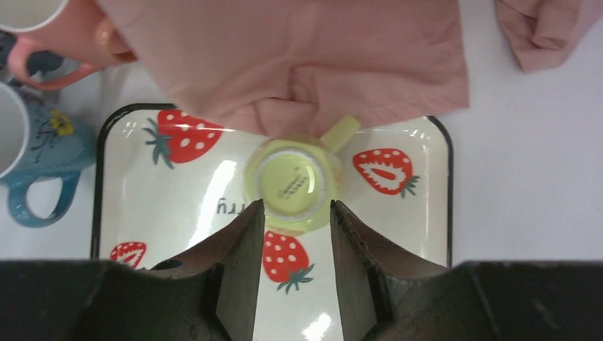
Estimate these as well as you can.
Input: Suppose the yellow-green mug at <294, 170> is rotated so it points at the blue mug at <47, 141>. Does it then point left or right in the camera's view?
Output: left
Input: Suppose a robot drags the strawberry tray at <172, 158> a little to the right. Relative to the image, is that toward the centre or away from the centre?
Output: toward the centre
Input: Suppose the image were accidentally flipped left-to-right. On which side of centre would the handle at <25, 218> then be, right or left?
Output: right
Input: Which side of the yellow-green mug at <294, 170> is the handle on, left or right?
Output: left
